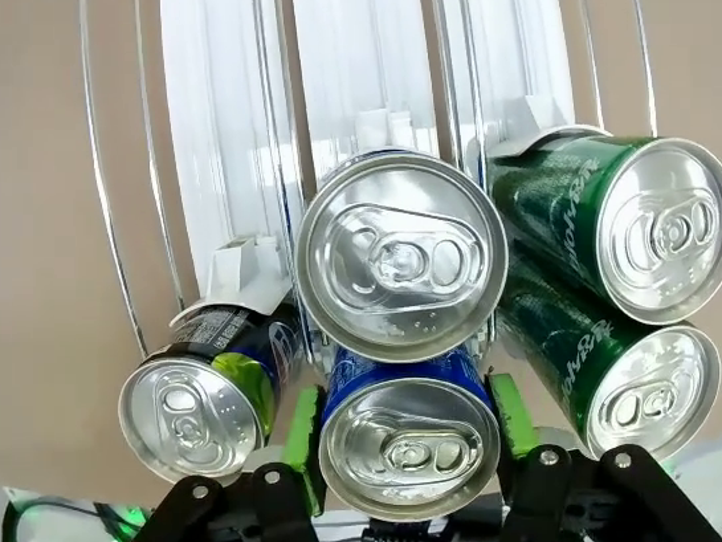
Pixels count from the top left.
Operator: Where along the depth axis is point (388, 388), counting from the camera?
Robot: 11.7 cm
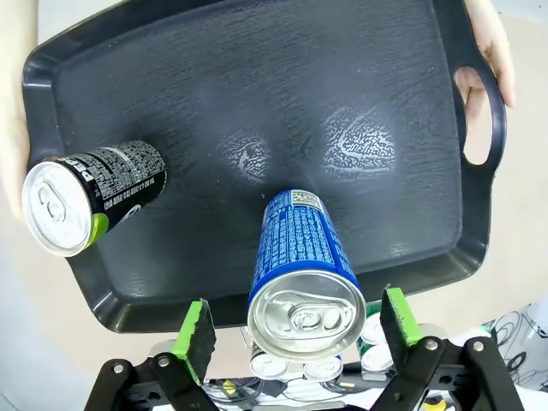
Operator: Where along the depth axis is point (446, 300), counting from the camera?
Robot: 49.8 cm
